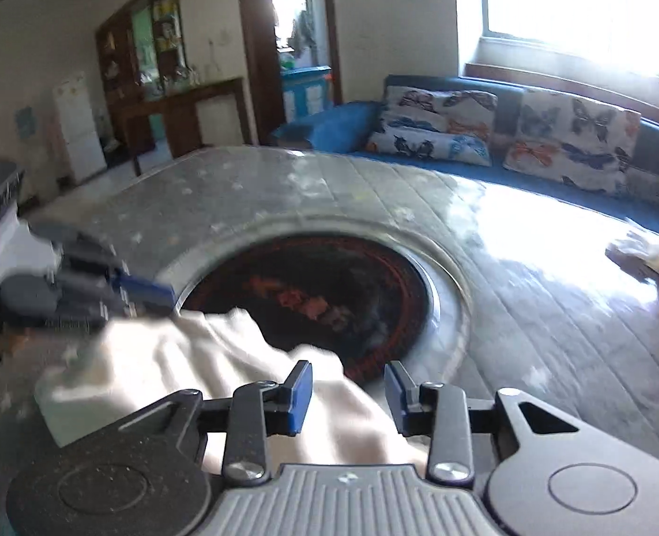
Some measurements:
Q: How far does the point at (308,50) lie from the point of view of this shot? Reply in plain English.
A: The point at (308,50) appears at a camera distance of 11.9 feet.
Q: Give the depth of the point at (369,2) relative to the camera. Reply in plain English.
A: From the viewpoint of this photo, the point at (369,2) is 5.4 feet away.
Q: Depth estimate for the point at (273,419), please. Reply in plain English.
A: The photo places the point at (273,419) at a depth of 0.3 feet.
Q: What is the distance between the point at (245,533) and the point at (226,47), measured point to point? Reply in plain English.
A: As the crow flies, the point at (245,533) to the point at (226,47) is 10.2 feet.
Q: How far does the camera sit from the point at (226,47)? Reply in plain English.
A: The range from the camera to the point at (226,47) is 7.8 feet.
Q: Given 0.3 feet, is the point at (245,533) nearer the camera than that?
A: yes
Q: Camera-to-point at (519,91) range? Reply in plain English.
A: Looking through the camera, the point at (519,91) is about 4.4 feet away.
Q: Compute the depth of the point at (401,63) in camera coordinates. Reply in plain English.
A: The point at (401,63) sits 5.8 feet from the camera.
